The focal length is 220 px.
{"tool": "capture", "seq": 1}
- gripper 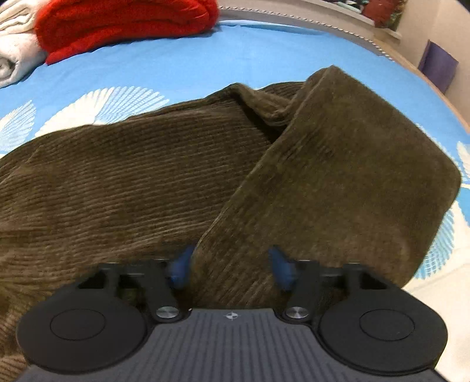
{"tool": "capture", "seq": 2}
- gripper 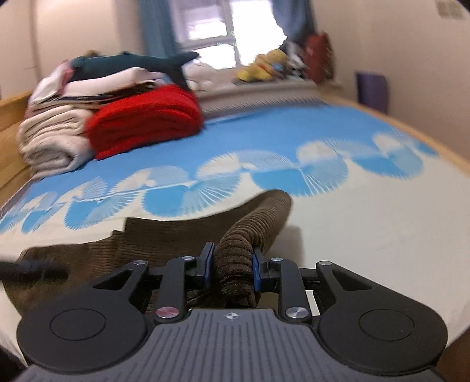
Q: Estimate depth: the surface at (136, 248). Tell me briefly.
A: Depth: 33.7cm.
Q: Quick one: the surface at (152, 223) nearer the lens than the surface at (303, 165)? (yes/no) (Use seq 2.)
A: Yes.
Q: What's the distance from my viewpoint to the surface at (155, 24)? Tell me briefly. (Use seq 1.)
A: It's about 43.2cm away.
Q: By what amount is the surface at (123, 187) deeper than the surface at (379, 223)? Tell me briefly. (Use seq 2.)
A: Roughly 29.8cm.
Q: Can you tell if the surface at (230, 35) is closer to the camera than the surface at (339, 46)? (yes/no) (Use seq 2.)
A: No.
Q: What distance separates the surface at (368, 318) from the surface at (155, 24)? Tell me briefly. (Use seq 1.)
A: Somewhere around 68.7cm.
